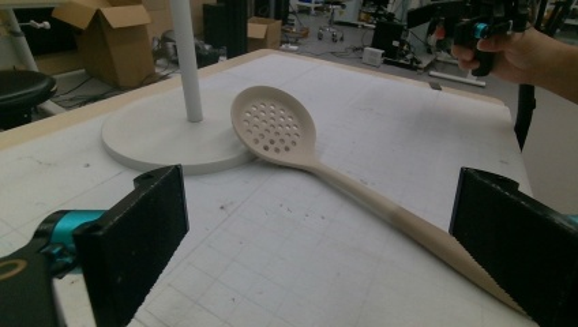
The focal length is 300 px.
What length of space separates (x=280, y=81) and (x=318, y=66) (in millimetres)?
160

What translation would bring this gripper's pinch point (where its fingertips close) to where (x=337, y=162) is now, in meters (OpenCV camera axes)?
(0.046, -0.008, 0.227)

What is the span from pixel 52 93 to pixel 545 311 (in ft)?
4.305

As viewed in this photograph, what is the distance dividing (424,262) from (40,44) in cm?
277.0

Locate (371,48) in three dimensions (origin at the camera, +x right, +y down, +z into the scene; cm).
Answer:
(86.6, -121.6, 310.9)

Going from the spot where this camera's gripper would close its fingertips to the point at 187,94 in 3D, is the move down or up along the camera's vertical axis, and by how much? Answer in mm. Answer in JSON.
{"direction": "up", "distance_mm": 90}

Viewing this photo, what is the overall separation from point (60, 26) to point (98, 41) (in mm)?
418

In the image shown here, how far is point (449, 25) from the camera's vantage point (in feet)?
1.319

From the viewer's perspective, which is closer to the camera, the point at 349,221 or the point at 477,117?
the point at 349,221

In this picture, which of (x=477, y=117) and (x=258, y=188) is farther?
(x=477, y=117)

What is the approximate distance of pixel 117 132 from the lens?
33.5cm

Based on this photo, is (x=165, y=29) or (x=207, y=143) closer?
(x=207, y=143)

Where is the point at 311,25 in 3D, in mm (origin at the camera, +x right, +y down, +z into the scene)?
(307, -1914, 4074)

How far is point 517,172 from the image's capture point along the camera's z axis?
0.356 metres

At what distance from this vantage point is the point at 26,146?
1.034 feet

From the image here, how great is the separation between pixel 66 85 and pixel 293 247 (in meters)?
2.564

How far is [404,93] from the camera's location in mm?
575

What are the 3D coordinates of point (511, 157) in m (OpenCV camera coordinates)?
(0.295, -0.008, 0.389)

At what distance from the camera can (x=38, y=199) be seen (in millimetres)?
251

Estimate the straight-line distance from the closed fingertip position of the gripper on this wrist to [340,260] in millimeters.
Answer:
133

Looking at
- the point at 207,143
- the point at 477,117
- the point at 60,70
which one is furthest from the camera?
the point at 60,70

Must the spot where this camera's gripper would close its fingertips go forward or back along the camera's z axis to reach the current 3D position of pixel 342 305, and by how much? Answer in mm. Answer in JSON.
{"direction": "forward", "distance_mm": 81}

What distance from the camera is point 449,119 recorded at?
1.580 ft

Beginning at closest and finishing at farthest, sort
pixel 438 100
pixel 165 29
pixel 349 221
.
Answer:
pixel 349 221 → pixel 438 100 → pixel 165 29

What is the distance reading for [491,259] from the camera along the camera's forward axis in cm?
7.9

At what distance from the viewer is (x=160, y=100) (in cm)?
42.1

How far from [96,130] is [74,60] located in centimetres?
251.0
